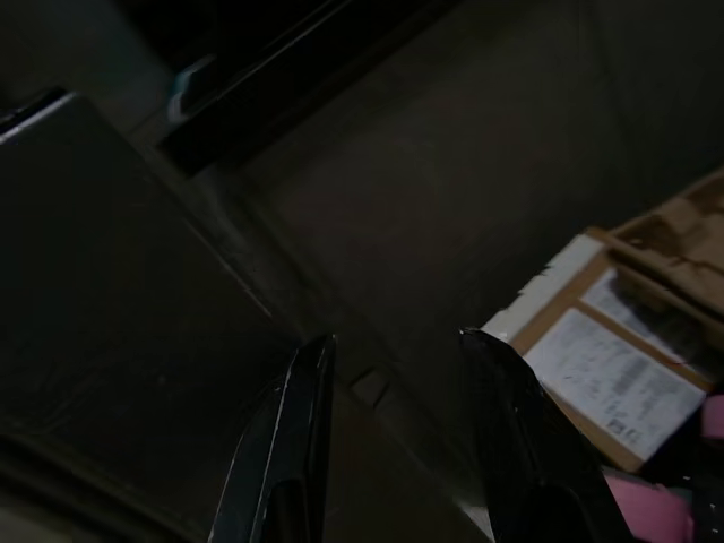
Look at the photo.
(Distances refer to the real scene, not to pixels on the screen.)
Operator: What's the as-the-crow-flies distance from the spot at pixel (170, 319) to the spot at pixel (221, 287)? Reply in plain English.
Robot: Straight-line distance, the spot at pixel (170, 319) to the spot at pixel (221, 287): 11 millimetres.
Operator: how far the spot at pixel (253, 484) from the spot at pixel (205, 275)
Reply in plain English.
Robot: The spot at pixel (253, 484) and the spot at pixel (205, 275) are 42 millimetres apart.
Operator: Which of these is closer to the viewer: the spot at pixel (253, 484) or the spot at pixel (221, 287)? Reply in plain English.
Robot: Of the spot at pixel (221, 287) and the spot at pixel (253, 484), the one nearer the lens is the spot at pixel (253, 484).
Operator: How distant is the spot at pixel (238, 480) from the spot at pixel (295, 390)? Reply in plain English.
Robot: The direct distance between the spot at pixel (295, 390) and the spot at pixel (238, 480) works out to 18 millimetres.
